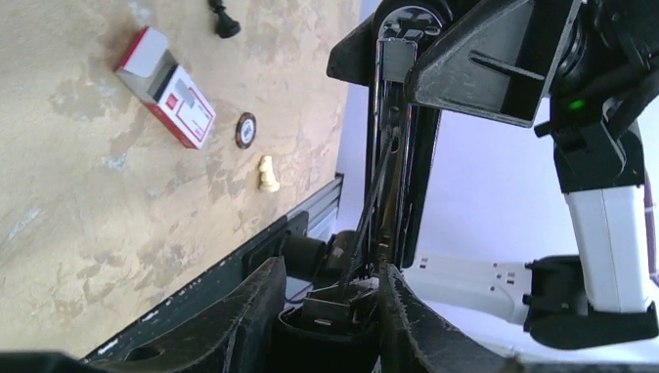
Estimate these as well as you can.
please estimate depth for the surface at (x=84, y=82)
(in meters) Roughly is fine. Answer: Estimated at 0.26 m.
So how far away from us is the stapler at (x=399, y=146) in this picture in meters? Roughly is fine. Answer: It's 0.19 m away.
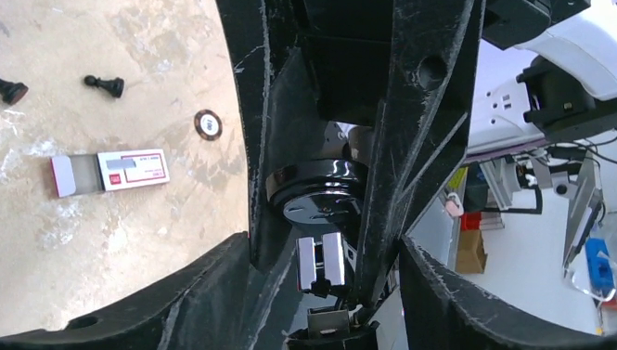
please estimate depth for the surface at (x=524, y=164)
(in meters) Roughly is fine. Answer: Estimated at 1.43 m.
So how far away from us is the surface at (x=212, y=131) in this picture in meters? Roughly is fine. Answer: It's 0.51 m away.
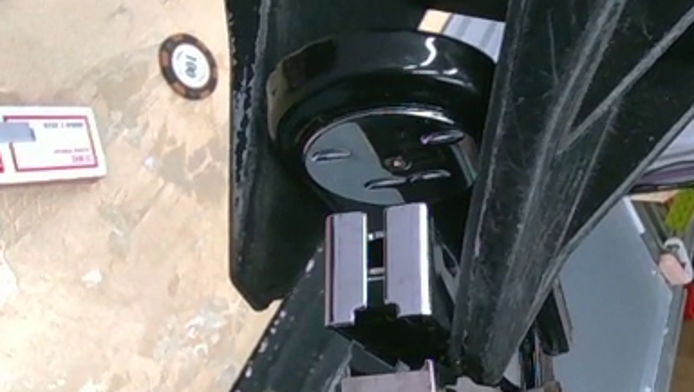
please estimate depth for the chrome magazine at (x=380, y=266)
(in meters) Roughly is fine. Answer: Estimated at 0.11 m.
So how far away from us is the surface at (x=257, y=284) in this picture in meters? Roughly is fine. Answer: It's 0.13 m away.
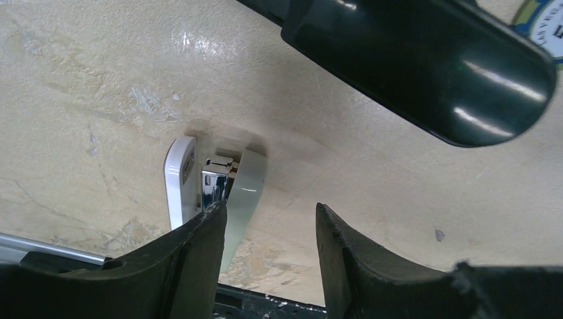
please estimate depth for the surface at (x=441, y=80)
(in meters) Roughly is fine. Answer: Estimated at 0.06 m.
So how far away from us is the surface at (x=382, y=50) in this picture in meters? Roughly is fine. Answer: It's 0.06 m away.
